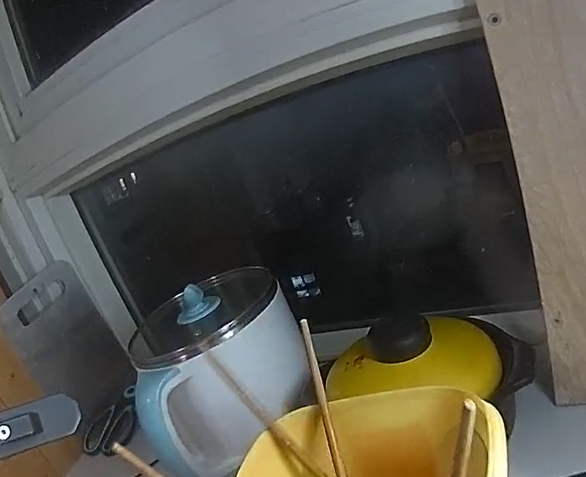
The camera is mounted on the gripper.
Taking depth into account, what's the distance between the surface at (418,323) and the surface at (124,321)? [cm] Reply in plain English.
Roughly 52.9 cm.
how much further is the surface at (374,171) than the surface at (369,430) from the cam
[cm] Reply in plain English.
Close to 24.3 cm.
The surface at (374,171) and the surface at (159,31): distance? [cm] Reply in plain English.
Close to 26.9 cm.
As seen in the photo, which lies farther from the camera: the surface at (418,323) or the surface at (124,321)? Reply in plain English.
the surface at (124,321)
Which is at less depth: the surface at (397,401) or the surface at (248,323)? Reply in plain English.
The surface at (397,401) sits closer.
